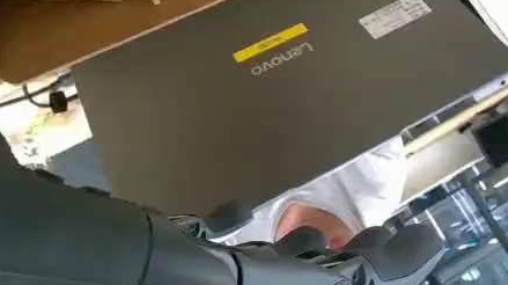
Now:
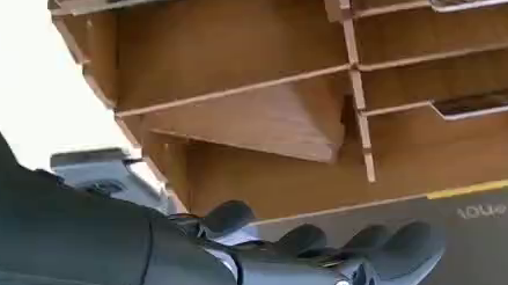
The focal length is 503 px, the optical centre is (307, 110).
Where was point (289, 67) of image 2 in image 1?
out of view
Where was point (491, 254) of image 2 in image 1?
[297, 86]
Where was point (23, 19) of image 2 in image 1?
out of view
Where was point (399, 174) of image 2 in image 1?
out of view
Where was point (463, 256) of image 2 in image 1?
[276, 95]
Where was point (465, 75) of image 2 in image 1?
out of view
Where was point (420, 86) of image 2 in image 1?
out of view
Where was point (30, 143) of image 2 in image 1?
out of view
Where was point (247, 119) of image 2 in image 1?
out of view
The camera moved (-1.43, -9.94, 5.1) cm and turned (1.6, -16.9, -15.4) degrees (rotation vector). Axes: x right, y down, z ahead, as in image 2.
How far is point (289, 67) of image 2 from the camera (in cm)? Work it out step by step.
Same point in image 1: out of view, so can't triangulate
Estimated depth ≈ 20.6 cm
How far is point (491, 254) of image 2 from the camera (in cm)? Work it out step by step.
Same point in image 1: (297, 86)
Lens distortion: small
With the camera's turn undone = (297, 86) rotated by (-1.6, 16.9, 15.4) degrees = (452, 118)
Parallax in y = 118 − 254 = -136 px
Pixels from centre = 118 − 110 = 8 px
Depth = (focal length × move down − pixels from centre × move ahead) ÷ parallax = (503 × (-9.94) − 8 × 5.1) ÷ (-136) = (-4999.82 − 40.8) ÷ (-136) = -5040.62 ÷ (-136) = 37.1 cm
